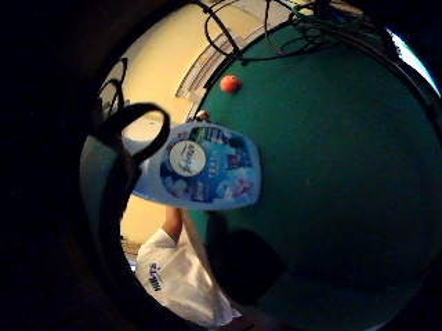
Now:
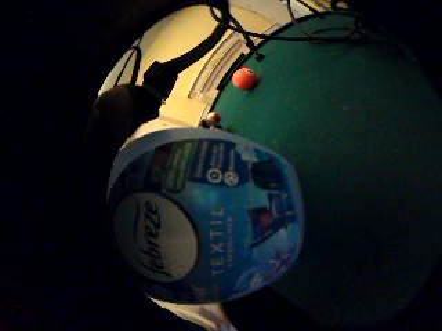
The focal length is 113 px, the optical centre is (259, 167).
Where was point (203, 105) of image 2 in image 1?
[190, 103]
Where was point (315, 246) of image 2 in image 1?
[267, 186]
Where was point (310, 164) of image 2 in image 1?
[263, 139]
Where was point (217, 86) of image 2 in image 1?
[204, 84]
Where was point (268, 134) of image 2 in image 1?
[243, 125]
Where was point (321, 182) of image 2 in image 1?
[268, 147]
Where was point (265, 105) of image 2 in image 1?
[243, 105]
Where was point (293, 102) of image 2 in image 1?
[259, 103]
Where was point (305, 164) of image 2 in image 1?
[261, 139]
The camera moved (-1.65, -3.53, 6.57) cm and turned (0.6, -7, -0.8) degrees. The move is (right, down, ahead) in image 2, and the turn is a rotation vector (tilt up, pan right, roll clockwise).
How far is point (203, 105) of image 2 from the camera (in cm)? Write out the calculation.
In image 1: (190, 103)
Lens distortion: too large to triangulate
Estimated depth: about 231.5 cm
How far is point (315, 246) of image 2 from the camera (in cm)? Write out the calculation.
In image 1: (267, 186)
Lens distortion: too large to triangulate
Estimated depth: about 6.3 cm
